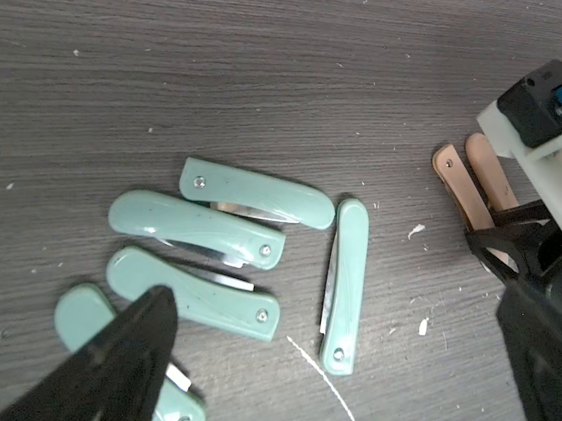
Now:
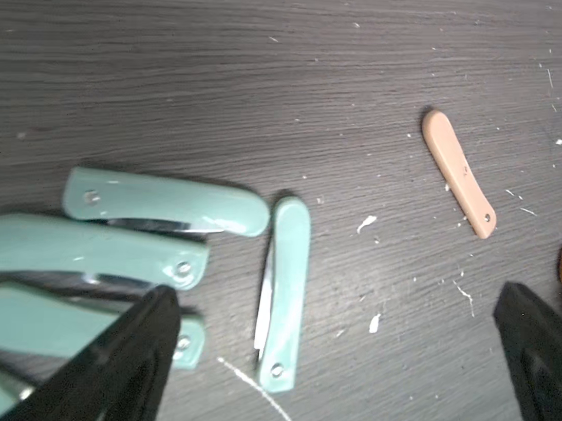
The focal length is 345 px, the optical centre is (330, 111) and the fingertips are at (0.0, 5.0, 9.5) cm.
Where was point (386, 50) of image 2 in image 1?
[433, 78]
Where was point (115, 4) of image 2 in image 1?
[222, 33]
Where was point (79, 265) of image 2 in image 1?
[188, 237]
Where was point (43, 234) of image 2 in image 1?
[163, 209]
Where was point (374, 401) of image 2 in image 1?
[423, 403]
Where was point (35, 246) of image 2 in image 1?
[157, 218]
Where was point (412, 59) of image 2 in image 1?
[455, 87]
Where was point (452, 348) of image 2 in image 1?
[497, 362]
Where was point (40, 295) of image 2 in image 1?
[157, 259]
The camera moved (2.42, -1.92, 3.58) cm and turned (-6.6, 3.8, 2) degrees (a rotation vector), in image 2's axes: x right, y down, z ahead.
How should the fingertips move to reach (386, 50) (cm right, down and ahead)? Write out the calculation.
In image 1: (433, 78)
Lens distortion: small
Corrected for the turn = (433, 78) rotated by (6.6, -3.8, -2) degrees = (408, 35)
Disparity in x = 408 - 386 = 22 px
Pixels from centre = 408 - 330 = 78 px
Depth = (focal length · move right - pixels from centre · move ahead) / disparity = (345 · 2.42 - 78 · 3.58) / 22 = (834.9 - 279.24) / 22 = 555.66 / 22 = 25.3 cm
Right of the camera ≈ 4.1 cm
Down from the camera ≈ -4.2 cm
Offset = (right, down, depth) - fingertips = (4.1, -4.2, 25.3) - (0.0, 5.0, 9.5) = (4.1, -9.2, 15.8) cm
If I closed now, would that point be between the fingertips? no
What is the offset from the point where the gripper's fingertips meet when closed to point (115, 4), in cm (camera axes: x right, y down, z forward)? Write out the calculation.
In image 1: (222, 33)
Lens distortion: small
Corrected for the turn = (222, 33) rotated by (6.6, -3.8, -2) degrees = (189, -8)
Disparity in x = 189 - 115 = 74 px
Pixels from centre = 189 - 330 = -141 px
Depth = (focal length · move right - pixels from centre · move ahead) / disparity = (345 · 2.42 - (-141) · 3.58) / 74 = (834.9 - (-504.78)) / 74 = 1339.68 / 74 = 18.1 cm
Right of the camera ≈ -11.3 cm
Down from the camera ≈ -5.3 cm
Offset = (right, down, depth) - fingertips = (-11.3, -5.3, 18.1) - (0.0, 5.0, 9.5) = (-11.3, -10.3, 8.6) cm
If I closed now, would that point be between the fingertips? no
